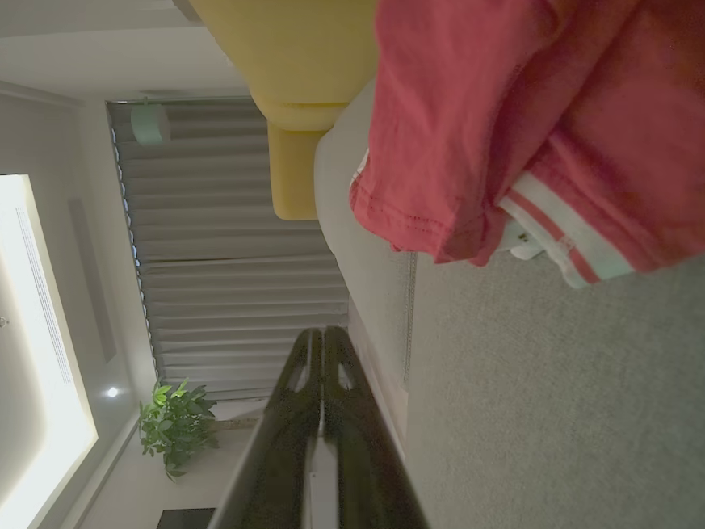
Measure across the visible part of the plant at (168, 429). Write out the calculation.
Real span ≈ 70.1 cm
Opposite edges: (142, 451), (206, 399)
Span in pixels = √((206 - 142)² + (451 - 399)²) = 82 px
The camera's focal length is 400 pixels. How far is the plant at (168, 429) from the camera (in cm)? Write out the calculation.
Distance from the camera = focal length × real span / span in pixels = 400 × 70.1 / 82 = 342.0 cm
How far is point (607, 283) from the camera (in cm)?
14.6
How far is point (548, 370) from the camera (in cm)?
18.1
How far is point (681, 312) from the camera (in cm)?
11.9
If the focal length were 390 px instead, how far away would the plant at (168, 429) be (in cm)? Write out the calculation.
Distance from the camera = focal length × real span / span in pixels = 390 × 70.1 / 82 = 333.4 cm
